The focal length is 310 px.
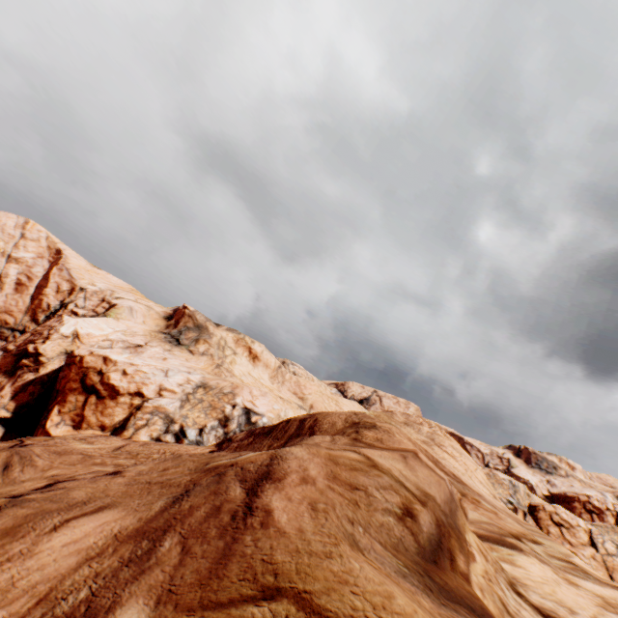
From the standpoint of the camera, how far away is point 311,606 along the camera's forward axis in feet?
9.94

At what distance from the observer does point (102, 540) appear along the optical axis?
4.23m

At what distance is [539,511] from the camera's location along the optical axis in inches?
1743

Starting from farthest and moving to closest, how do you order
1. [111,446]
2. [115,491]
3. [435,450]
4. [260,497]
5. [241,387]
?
[241,387], [435,450], [111,446], [115,491], [260,497]

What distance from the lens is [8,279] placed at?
112 ft

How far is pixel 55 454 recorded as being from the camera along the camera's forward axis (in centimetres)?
768

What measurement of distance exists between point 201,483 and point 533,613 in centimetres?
604

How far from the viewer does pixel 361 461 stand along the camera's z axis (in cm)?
668

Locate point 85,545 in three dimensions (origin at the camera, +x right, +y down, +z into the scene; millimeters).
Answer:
(-2976, 3143, 4113)

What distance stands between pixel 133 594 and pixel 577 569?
851 centimetres

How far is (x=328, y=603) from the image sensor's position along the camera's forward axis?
3.05 meters

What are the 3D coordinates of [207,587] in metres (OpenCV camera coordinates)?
(-1.15, 3.14, 3.48)

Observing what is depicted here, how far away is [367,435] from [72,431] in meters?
21.7

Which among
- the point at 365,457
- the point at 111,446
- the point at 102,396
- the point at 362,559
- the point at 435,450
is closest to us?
the point at 362,559

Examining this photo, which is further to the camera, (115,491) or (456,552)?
(115,491)

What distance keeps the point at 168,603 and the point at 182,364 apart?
28353 mm

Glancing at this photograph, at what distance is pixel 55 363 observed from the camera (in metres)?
25.2

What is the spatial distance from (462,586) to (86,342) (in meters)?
32.0

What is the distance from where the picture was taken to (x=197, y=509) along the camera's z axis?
4.83 meters

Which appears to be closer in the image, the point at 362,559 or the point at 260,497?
the point at 362,559

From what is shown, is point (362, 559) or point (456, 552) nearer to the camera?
point (362, 559)

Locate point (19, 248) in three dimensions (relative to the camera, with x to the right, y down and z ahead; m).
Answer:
(-33.46, -6.98, 35.75)

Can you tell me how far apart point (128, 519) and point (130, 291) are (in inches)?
1605
